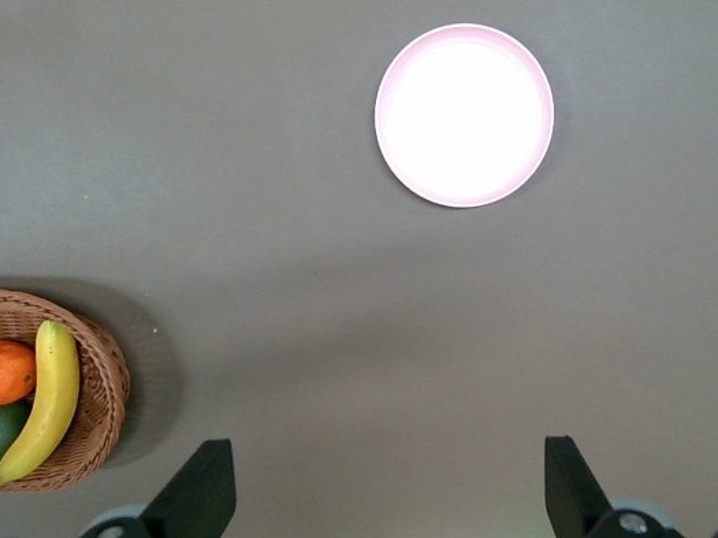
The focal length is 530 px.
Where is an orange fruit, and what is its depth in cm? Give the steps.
Pixel: (8, 360)
Endpoints: (9, 341), (9, 403)
Apparent size = 403 - 341 = 62 px
Physical size ≈ 7.0 cm
Distance = focal length · physical size / apparent size = 530 · 7.0 / 62 = 59.8 cm
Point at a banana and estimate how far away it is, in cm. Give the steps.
Pixel: (58, 374)
Endpoints: (17, 478), (70, 332)
Apparent size = √((70 - 17)² + (478 - 332)²) = 155 px
Physical size ≈ 16.8 cm
Distance = focal length · physical size / apparent size = 530 · 16.8 / 155 = 57.4 cm
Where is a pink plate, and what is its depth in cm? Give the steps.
Pixel: (465, 111)
Endpoints: (424, 196), (504, 34)
Apparent size = √((504 - 424)² + (196 - 34)²) = 181 px
Physical size ≈ 19.6 cm
Distance = focal length · physical size / apparent size = 530 · 19.6 / 181 = 57.4 cm
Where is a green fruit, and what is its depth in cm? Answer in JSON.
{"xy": [12, 412], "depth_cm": 61.2}
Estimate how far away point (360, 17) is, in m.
0.588
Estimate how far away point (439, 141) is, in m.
0.603
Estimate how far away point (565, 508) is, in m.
0.126
